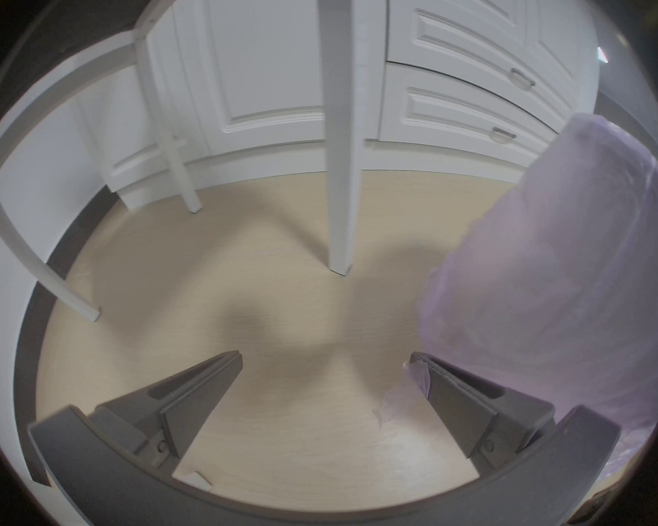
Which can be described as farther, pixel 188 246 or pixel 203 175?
pixel 203 175

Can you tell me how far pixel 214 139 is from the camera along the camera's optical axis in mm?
328

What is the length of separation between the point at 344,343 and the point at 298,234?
0.629 feet

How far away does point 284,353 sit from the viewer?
195mm

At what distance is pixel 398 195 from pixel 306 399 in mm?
408

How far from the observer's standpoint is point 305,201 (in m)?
0.37

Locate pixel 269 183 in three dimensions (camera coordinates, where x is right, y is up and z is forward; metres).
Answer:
(-0.146, 0.198, 0.423)

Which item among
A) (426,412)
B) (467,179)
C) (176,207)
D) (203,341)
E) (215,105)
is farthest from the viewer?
(467,179)

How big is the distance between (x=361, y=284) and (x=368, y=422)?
167 mm

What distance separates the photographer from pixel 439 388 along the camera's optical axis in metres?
0.06

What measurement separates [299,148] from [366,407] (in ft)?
1.62

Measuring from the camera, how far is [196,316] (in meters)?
0.22

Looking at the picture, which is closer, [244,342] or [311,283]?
[244,342]

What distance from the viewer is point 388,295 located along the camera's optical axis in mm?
240

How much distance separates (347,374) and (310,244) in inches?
7.70

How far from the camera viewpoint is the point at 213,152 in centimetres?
35.2

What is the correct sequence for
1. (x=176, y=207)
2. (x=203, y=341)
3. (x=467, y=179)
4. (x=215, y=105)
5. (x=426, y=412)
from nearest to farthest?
(x=426, y=412) < (x=203, y=341) < (x=215, y=105) < (x=176, y=207) < (x=467, y=179)

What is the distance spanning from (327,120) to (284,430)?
0.918 feet

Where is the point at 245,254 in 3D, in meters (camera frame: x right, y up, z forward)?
(-0.136, 0.013, 0.284)

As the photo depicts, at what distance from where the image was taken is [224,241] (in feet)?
1.00

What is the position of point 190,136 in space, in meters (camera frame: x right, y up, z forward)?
(-0.316, 0.292, 0.307)

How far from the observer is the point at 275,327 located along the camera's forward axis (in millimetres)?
214
